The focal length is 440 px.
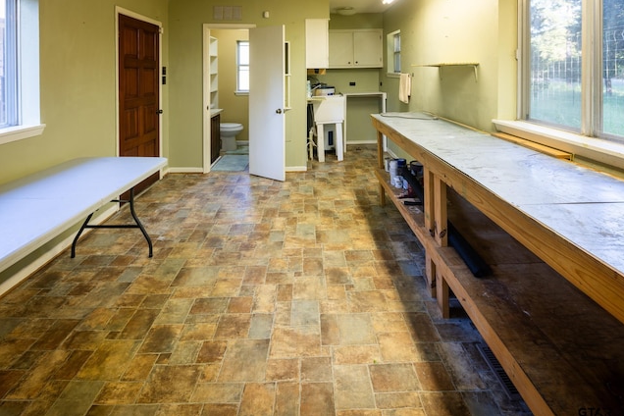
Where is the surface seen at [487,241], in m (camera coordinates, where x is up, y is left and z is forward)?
(-0.20, -1.04, 2.61)

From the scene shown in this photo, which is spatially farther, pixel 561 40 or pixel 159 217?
pixel 159 217

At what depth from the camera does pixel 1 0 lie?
2.95 m

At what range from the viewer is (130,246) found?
12.0ft

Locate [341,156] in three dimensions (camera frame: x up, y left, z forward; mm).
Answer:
(889, -516, 7568)

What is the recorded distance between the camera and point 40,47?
3.18 metres

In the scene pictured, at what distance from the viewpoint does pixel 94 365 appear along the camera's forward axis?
6.80 ft

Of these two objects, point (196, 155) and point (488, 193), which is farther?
point (196, 155)

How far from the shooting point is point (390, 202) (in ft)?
16.2

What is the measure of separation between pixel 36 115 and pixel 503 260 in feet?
10.8

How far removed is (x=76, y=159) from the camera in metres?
3.66

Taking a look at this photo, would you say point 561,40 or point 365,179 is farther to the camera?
point 365,179

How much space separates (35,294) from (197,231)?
1.49m

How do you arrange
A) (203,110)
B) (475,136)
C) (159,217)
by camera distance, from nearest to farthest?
(475,136), (159,217), (203,110)

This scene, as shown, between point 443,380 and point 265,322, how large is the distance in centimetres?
101

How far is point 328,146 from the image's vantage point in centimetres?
837

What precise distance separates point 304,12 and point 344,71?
8.37ft

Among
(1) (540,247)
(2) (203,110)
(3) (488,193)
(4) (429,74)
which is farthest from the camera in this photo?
(2) (203,110)

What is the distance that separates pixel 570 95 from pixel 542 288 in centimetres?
147

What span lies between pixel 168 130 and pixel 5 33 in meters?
3.49

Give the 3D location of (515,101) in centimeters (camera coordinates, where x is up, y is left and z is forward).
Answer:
(84, -161, 347)

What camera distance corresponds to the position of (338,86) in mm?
8848

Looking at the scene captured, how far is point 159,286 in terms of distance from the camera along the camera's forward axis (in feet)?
9.63
